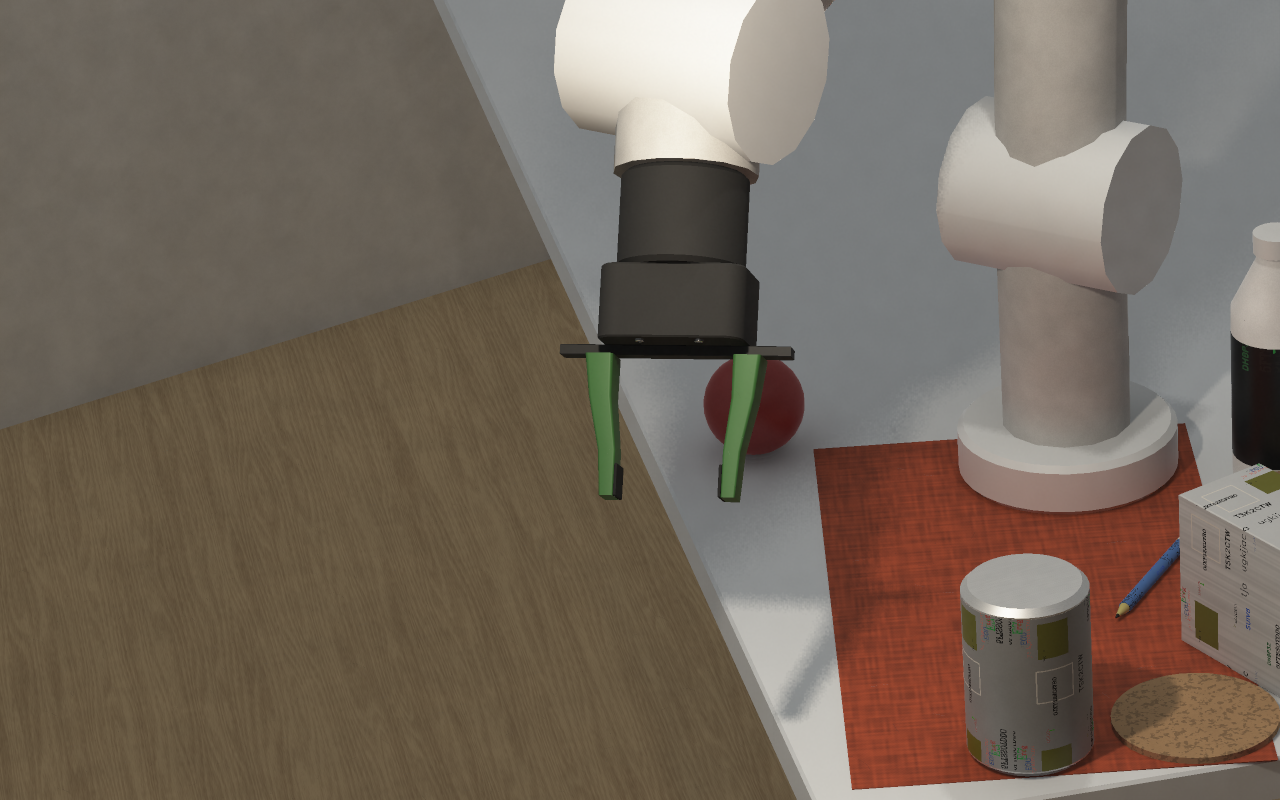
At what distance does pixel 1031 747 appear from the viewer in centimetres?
265.5

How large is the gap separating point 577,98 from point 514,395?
8.669ft

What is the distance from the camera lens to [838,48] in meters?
3.693

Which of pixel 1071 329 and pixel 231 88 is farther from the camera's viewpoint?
pixel 231 88

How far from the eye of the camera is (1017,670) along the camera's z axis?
2634 millimetres

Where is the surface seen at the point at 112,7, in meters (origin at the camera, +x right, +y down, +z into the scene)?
(-0.588, -0.438, 5.170)

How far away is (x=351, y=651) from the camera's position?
475.9 centimetres

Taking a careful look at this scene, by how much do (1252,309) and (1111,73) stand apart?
0.181m

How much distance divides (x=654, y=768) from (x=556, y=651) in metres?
0.264

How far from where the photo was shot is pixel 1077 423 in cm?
295.4

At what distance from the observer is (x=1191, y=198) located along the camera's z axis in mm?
3383

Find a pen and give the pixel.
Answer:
[1149, 579]

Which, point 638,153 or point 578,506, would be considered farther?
point 578,506

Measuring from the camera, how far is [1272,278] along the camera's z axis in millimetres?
2914

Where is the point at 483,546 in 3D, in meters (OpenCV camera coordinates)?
(-0.167, 0.156, 4.946)

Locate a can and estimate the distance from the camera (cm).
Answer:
(1027, 664), 263.2 cm

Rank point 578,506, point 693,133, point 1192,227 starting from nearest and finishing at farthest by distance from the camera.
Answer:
point 693,133 < point 1192,227 < point 578,506

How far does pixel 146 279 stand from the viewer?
5316 mm

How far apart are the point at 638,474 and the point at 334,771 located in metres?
0.669
